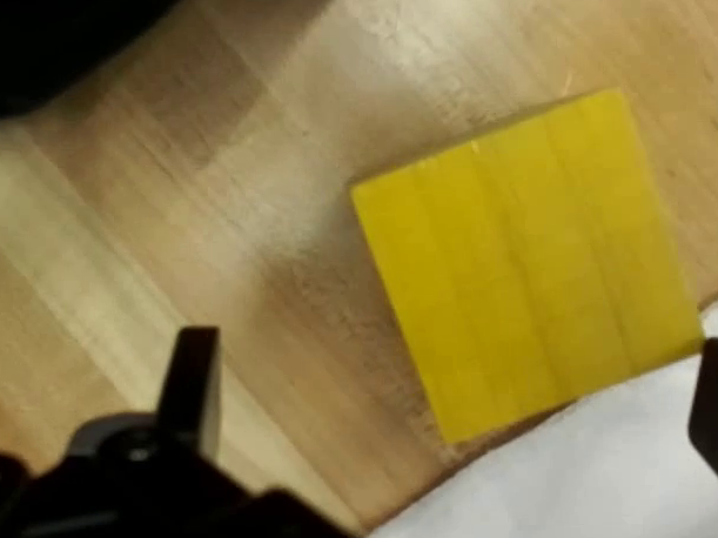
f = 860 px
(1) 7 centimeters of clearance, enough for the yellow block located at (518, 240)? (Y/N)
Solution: Y
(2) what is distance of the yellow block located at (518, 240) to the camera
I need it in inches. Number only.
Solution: 6.0
